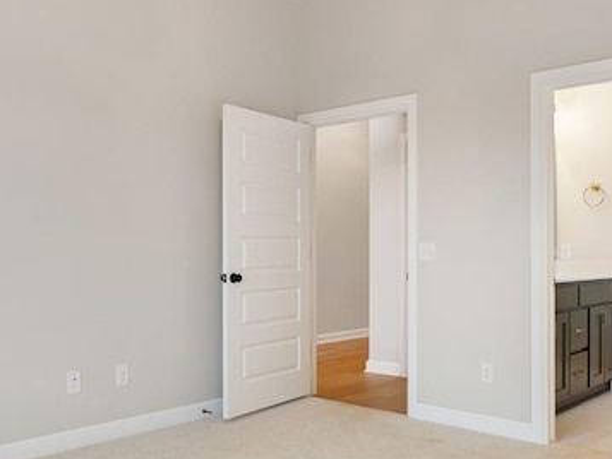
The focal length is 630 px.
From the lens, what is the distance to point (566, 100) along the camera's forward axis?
210 inches

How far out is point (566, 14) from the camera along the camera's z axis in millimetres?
3462

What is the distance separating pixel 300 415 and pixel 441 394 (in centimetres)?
92

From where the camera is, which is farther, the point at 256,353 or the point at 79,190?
the point at 256,353

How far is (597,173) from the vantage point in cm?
519

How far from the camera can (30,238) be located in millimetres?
3281

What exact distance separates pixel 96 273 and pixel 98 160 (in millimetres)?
643

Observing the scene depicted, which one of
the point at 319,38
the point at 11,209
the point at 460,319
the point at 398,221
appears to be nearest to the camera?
the point at 11,209

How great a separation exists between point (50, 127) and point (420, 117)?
2216mm

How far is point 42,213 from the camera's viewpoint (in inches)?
131

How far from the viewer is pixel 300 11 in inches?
189

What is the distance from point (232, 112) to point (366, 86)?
97 cm

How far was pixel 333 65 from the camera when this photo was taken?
4563mm

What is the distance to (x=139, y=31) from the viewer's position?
3.80 meters

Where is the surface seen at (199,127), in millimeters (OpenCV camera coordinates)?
(-693, -665, 4101)

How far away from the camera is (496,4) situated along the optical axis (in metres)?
3.73

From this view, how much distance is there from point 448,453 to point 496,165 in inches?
65.4

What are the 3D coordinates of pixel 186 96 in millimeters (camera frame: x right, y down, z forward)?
(-769, -851, 4035)

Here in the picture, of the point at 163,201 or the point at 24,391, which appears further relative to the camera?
the point at 163,201

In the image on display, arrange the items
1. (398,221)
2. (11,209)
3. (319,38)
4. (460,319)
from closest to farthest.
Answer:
(11,209) < (460,319) < (319,38) < (398,221)

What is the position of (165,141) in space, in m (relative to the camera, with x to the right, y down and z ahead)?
(-0.88, -0.55, 3.91)

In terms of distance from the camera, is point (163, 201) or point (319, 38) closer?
point (163, 201)

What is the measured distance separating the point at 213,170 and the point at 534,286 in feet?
7.01
